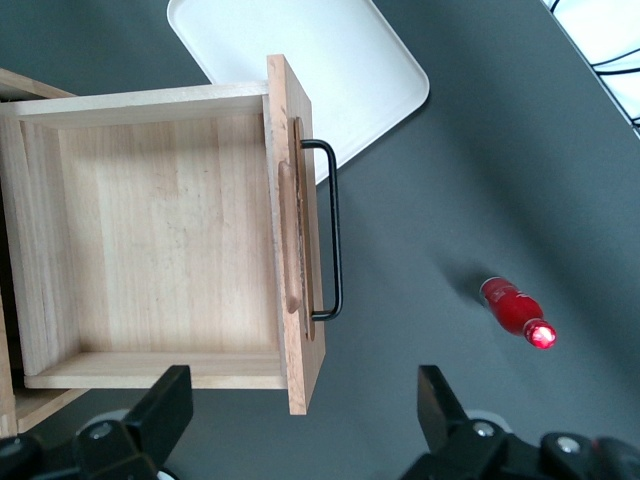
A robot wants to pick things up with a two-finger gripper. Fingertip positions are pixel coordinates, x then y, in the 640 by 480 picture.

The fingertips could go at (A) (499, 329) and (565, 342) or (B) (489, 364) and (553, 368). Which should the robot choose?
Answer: A

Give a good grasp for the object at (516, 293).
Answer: [[503, 332], [564, 334]]

